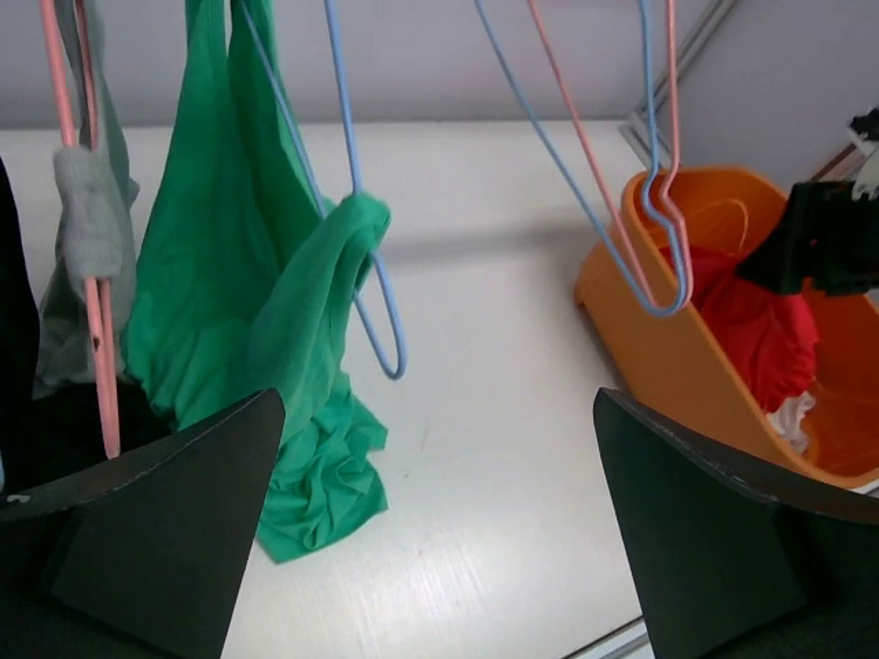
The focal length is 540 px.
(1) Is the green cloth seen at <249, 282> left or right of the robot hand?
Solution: Should be left.
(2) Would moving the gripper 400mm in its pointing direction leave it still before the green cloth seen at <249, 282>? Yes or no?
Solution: no
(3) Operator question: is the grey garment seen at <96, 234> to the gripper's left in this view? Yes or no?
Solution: yes
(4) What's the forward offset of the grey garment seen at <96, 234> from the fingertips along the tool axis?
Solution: 0.072m from the fingertips.
